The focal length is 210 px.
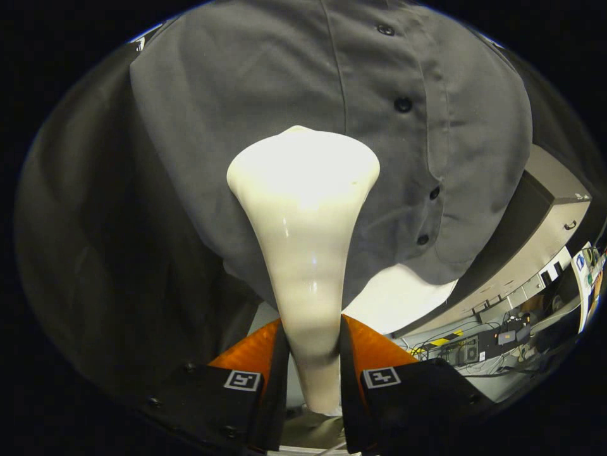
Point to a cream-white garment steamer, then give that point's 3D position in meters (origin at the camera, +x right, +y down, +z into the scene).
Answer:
(303, 209), at (0.000, -0.012, 0.114)

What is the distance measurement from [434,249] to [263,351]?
265mm

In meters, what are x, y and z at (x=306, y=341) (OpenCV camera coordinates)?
(0.001, 0.079, 0.109)

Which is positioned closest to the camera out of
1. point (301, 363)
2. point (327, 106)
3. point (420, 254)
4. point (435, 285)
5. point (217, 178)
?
point (301, 363)

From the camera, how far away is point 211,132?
12.8 centimetres

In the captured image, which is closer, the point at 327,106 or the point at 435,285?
the point at 327,106

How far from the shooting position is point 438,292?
32.9cm

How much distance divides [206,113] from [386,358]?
208 mm

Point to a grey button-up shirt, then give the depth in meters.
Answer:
(257,88), 0.111 meters

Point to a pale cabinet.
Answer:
(541, 240)

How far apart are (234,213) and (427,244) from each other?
233 mm

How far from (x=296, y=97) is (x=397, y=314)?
434 mm

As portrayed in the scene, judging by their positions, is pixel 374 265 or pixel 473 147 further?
pixel 374 265

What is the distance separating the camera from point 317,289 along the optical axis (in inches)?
4.47

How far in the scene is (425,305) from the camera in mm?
354

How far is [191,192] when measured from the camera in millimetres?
156

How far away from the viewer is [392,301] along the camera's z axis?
324 mm

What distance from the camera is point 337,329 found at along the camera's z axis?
116mm

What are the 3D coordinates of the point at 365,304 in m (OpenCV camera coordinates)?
(0.105, 0.150, 0.322)

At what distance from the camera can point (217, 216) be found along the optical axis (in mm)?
175
